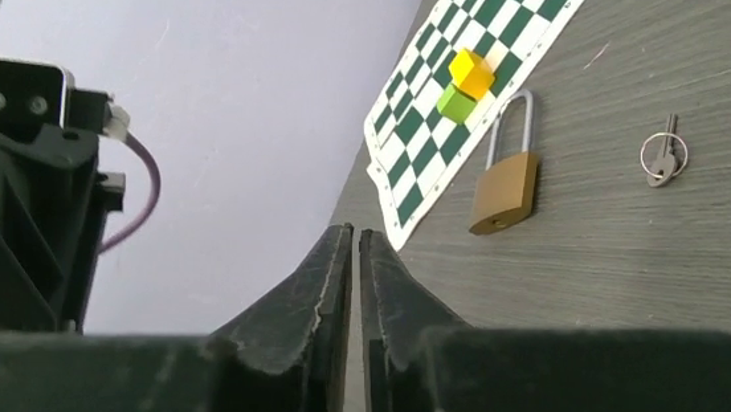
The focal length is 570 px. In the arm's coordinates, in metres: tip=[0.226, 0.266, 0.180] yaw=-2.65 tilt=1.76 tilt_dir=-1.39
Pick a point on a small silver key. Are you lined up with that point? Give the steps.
Small silver key: at (665, 166)
Where the gripper would land, going straight down: (350, 242)
Error right in the image: about 0.040 m
Error up in the image: about 0.132 m
Image right, in the arm's axes = (cos(yaw), sin(yaw)) = (cos(-2.65), sin(-2.65)) = (-0.882, -0.472)
Image up, in the arm's axes = (-sin(yaw), cos(yaw)) = (0.472, -0.882)
Move = error right * image right + error up * image up = 0.040 * (-0.882, -0.472) + 0.132 * (0.472, -0.882) = (0.027, -0.135) m
Target = tip + move = (0.226, 0.266) + (0.027, -0.135) = (0.253, 0.131) m
Length of the move = sqrt(0.027^2 + (-0.135)^2) = 0.138 m
Lined up (within 0.02 m)? 0.138 >= 0.02, so no
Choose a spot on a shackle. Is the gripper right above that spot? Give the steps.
Shackle: at (525, 93)
Where the gripper would land, going straight down: (350, 242)
Error right in the image: about 0.007 m
Error up in the image: about 0.281 m
Image right, in the arm's axes = (cos(yaw), sin(yaw)) = (cos(-2.65), sin(-2.65)) = (-0.882, -0.472)
Image up, in the arm's axes = (-sin(yaw), cos(yaw)) = (0.472, -0.882)
Move = error right * image right + error up * image up = 0.007 * (-0.882, -0.472) + 0.281 * (0.472, -0.882) = (0.126, -0.251) m
Target = tip + move = (0.226, 0.266) + (0.126, -0.251) = (0.352, 0.015) m
Length of the move = sqrt(0.126^2 + (-0.251)^2) = 0.281 m
Lined up (within 0.02 m)? 0.281 >= 0.02, so no
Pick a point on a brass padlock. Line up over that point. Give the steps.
Brass padlock: at (505, 186)
Where the gripper would land, going straight down: (350, 242)
Error right in the image: about -0.041 m, after correcting for the viewing angle (in raw pixels, the point is right of the landing spot)
Error up in the image: about 0.212 m
Image right, in the arm's axes = (cos(yaw), sin(yaw)) = (cos(-2.65), sin(-2.65)) = (-0.882, -0.472)
Image up, in the arm's axes = (-sin(yaw), cos(yaw)) = (0.472, -0.882)
Move = error right * image right + error up * image up = -0.041 * (-0.882, -0.472) + 0.212 * (0.472, -0.882) = (0.136, -0.168) m
Target = tip + move = (0.226, 0.266) + (0.136, -0.168) = (0.362, 0.098) m
Length of the move = sqrt(0.136^2 + (-0.168)^2) = 0.216 m
Lined up already (within 0.02 m)? 0.216 >= 0.02, so no
